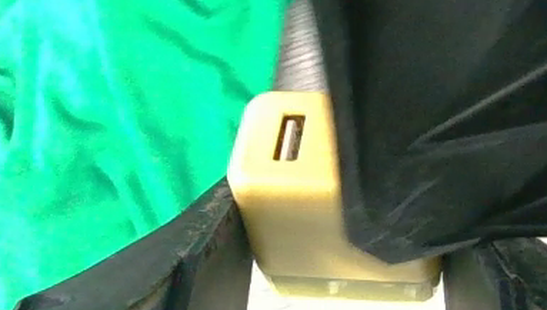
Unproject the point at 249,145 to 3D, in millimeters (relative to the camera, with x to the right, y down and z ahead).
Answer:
(-4, -2, 118)

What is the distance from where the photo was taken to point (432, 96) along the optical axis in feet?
0.23

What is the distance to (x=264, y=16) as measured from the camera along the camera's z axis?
0.703 ft

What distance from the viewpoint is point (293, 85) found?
24.4cm

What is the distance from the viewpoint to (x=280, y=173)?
11.2 centimetres

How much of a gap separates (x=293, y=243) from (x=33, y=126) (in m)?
0.15

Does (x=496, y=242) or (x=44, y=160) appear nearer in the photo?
(x=496, y=242)

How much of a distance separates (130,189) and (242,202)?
128mm

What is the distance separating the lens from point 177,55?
0.23m

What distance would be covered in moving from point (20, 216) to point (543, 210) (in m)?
0.20

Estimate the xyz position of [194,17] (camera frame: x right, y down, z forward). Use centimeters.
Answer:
(-2.7, -4.8, 21.8)

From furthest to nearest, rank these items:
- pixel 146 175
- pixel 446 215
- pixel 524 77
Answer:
pixel 146 175
pixel 446 215
pixel 524 77

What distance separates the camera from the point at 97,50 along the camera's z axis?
22.9cm

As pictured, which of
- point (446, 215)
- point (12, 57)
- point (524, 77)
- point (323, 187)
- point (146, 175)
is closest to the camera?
point (524, 77)

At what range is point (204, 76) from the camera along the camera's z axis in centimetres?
23.0

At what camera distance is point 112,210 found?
239mm

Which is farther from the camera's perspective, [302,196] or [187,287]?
[302,196]

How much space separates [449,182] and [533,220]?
0.047ft

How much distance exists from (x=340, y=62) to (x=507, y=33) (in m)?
0.02

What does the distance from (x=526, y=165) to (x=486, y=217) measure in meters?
0.01

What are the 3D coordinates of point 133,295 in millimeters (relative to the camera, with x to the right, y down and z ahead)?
(-18, 18, 83)

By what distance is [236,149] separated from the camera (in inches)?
4.67

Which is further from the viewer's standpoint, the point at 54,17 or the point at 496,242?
the point at 54,17
